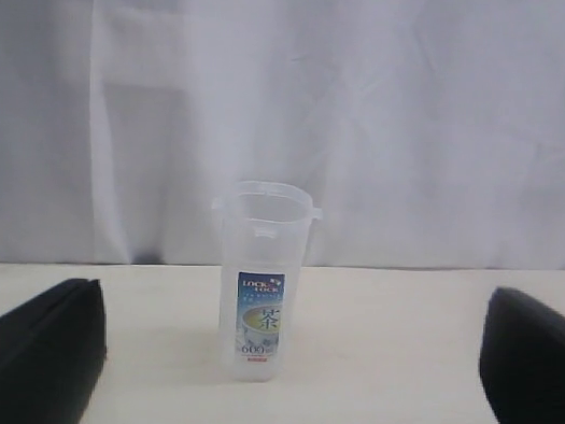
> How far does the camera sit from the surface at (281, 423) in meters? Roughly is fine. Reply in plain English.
Approximately 0.45 m.
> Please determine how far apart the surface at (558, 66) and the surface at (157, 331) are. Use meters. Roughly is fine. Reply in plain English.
Close to 0.53 m.
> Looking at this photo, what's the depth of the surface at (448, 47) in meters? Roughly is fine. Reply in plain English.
Close to 0.57 m.
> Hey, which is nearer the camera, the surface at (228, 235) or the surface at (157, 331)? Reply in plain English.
The surface at (228, 235) is in front.
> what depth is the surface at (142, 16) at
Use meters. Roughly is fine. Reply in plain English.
0.50 m.
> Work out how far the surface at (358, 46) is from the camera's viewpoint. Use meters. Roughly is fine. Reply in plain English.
Maybe 0.55 m.
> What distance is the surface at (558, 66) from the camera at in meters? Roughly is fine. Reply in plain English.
Depth: 0.60 m.
